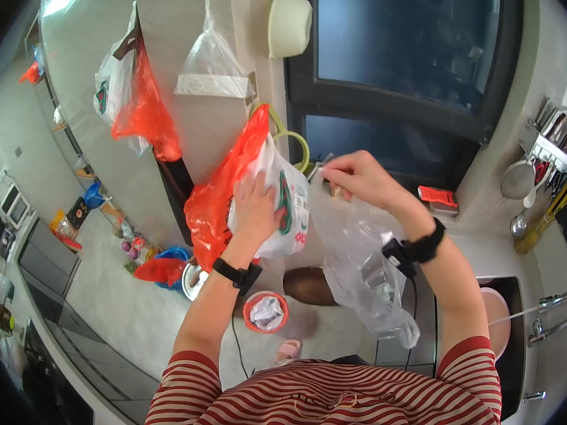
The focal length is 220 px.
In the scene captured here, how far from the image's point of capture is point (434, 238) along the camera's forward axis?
0.244 m

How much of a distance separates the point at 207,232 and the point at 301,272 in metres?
0.826

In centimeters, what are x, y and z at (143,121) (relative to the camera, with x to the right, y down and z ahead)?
(-34.0, -21.4, 41.4)

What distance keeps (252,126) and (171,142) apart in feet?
0.782

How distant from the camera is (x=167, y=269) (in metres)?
1.166

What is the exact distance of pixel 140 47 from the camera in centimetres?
32.0

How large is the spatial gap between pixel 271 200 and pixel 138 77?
44.0 cm

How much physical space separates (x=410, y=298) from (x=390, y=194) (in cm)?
72.2

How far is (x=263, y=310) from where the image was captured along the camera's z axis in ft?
3.881

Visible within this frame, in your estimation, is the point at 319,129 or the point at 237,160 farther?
the point at 319,129

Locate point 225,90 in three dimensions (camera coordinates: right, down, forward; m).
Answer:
(-0.113, -0.228, 0.356)

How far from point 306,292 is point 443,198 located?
0.984 meters

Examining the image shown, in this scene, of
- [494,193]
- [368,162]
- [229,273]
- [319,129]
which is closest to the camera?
[368,162]

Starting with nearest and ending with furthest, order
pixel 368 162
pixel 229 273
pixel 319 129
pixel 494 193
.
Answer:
pixel 368 162, pixel 229 273, pixel 494 193, pixel 319 129

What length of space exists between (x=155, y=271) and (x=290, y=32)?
1.382 meters

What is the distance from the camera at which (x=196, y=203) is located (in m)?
0.597

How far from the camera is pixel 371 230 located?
1.258 feet

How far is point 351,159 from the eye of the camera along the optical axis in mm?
290

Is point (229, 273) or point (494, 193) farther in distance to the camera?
point (494, 193)

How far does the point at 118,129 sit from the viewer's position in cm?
41.0

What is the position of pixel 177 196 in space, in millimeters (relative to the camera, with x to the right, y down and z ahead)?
(-342, -50, 645)

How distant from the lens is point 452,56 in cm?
115.3

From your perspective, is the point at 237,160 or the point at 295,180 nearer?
the point at 237,160
